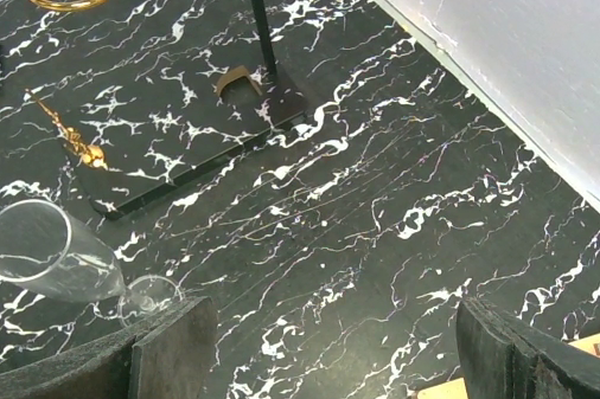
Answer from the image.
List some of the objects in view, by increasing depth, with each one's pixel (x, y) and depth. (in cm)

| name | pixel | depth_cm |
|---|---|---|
| gold ornament | [90, 155] | 50.6 |
| brown curved piece | [238, 72] | 55.4 |

